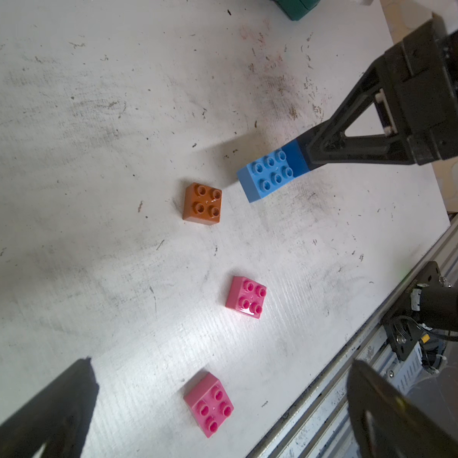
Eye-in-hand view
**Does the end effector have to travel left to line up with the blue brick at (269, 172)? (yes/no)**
No.

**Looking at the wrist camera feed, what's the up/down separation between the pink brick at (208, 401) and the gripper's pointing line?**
Down 138 mm.

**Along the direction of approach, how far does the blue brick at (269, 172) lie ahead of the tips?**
About 180 mm.

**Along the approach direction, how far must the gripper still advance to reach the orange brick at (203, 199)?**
About 167 mm.

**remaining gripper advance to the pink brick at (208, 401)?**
About 72 mm.

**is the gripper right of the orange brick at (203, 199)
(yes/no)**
Yes.

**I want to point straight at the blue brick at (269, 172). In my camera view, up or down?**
Up.

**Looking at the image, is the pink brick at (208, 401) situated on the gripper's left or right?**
Left.

